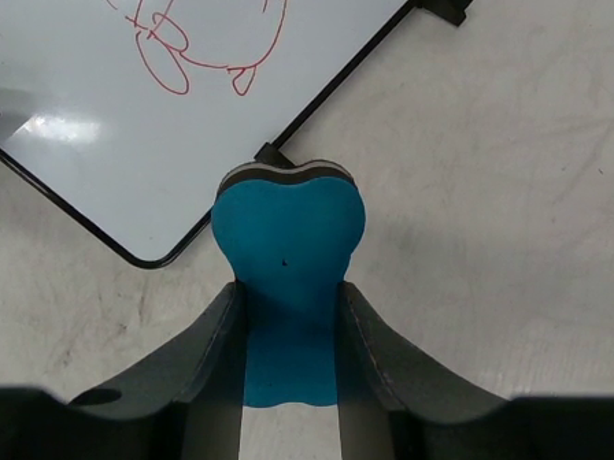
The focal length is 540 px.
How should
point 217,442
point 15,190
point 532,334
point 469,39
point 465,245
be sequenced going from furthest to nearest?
point 15,190 → point 469,39 → point 465,245 → point 532,334 → point 217,442

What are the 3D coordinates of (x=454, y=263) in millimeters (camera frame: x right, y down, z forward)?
(86, 20, 316)

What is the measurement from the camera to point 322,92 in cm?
33.6

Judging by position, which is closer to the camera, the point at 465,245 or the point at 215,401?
the point at 215,401

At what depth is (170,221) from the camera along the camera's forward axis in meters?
0.334

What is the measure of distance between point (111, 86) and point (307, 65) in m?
0.118

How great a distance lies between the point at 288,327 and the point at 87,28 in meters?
0.242

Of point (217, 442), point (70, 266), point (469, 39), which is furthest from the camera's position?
point (70, 266)

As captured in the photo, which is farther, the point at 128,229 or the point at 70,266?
the point at 70,266

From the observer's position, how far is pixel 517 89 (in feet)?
1.091

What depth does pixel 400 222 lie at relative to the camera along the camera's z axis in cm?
33.0

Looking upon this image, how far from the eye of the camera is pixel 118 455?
4.7 cm

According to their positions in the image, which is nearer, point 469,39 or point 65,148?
point 65,148

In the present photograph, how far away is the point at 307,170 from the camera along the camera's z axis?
14.0 centimetres

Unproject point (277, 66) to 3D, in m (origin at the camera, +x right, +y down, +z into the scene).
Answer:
(-0.018, -0.100, 0.327)

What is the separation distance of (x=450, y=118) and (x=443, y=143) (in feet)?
0.055

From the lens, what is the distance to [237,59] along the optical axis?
1.056 ft

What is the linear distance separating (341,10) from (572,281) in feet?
0.681

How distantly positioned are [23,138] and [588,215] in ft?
1.075

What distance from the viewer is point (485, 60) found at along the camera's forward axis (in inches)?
13.45

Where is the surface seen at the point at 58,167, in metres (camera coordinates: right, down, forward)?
(-0.148, -0.037, 0.314)

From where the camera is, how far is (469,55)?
1.132 ft

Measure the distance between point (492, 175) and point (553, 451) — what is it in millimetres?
310
